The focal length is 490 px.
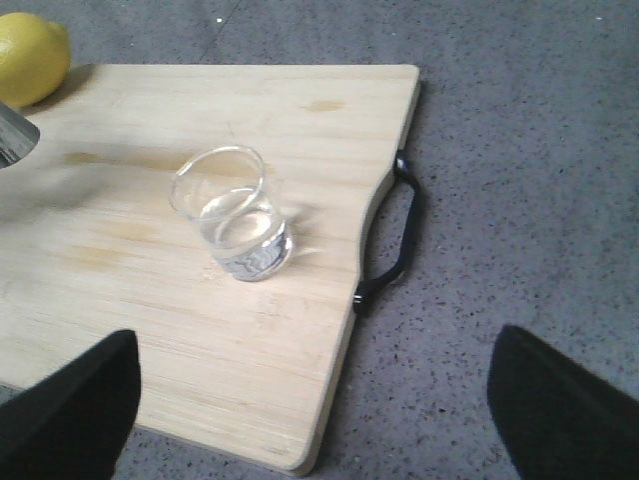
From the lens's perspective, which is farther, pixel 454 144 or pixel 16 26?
pixel 16 26

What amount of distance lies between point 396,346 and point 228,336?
0.087 metres

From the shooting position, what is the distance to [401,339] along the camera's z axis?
25.0 cm

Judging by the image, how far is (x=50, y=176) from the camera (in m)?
0.366

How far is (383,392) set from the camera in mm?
236

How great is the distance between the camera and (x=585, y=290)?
245 mm

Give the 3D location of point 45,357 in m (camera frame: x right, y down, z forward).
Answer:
(-0.152, 0.070, 0.269)

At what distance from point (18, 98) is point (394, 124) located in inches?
12.37

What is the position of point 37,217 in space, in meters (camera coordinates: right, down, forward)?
(-0.198, -0.008, 0.341)

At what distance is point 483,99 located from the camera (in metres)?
0.342

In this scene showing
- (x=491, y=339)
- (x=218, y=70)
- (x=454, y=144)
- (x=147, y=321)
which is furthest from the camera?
(x=218, y=70)

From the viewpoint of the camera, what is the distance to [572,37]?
362mm

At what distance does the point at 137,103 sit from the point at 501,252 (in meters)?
0.304

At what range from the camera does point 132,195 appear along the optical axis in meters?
0.335

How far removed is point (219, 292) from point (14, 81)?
0.274 metres

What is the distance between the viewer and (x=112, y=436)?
0.102 m

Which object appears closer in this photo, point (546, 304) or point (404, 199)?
point (546, 304)

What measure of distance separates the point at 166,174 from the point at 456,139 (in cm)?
19.9

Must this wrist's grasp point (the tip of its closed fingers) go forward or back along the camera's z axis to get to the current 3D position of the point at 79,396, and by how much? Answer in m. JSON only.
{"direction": "back", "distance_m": 0.029}

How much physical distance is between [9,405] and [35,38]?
40.4cm

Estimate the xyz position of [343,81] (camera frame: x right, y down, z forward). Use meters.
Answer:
(0.015, -0.109, 0.360)

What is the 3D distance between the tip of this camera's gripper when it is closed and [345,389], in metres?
0.132

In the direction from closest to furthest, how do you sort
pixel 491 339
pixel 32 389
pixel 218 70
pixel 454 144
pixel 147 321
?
pixel 32 389 < pixel 491 339 < pixel 147 321 < pixel 454 144 < pixel 218 70

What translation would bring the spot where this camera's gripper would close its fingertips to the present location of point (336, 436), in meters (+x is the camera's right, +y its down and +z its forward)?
(0.006, 0.064, 0.111)

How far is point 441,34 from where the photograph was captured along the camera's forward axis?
1.310 ft

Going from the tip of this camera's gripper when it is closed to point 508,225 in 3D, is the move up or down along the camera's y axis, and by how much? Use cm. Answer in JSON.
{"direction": "up", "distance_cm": 3.4}

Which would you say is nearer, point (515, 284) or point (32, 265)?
point (515, 284)
